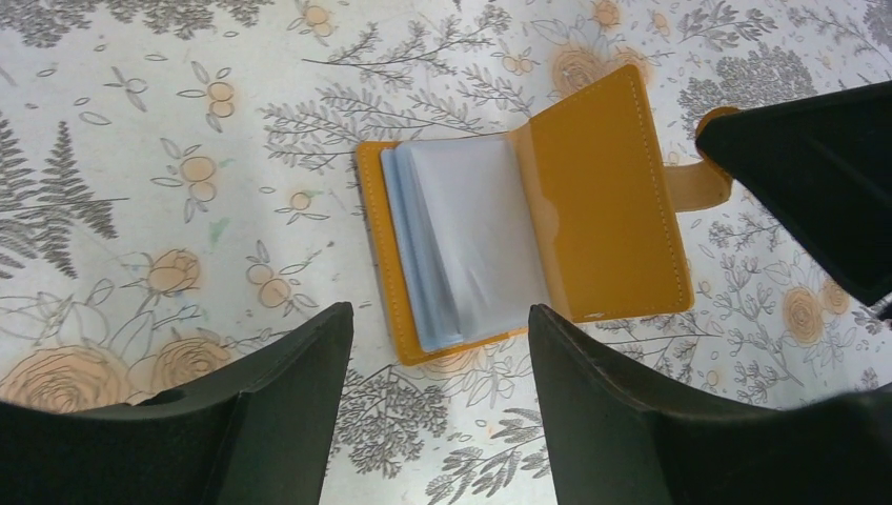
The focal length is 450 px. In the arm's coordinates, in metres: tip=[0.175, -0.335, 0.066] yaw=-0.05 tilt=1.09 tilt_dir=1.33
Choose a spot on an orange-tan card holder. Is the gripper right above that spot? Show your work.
Orange-tan card holder: pixel (589, 201)
Spot straight below the gripper: (398, 320)
Gap right in the image ≈ 0.075 m
Gap up in the image ≈ 0.052 m
Image right, in the arm's axes = (cos(yaw), sin(yaw)) = (cos(-0.05), sin(-0.05)) = (0.999, -0.050)
Image up, in the arm's axes = (-sin(yaw), cos(yaw)) = (0.050, 0.999)
Move = gap right × image right + gap up × image up = 0.075 × (0.999, -0.050) + 0.052 × (0.050, 0.999) = (0.078, 0.048) m
New position = tip + move = (0.175, -0.335) + (0.078, 0.048) = (0.253, -0.287) m
Distance to move = √(0.078² + 0.048²) = 0.092 m
Lined up (within 0.02 m)? 0.092 ≥ 0.02, so no
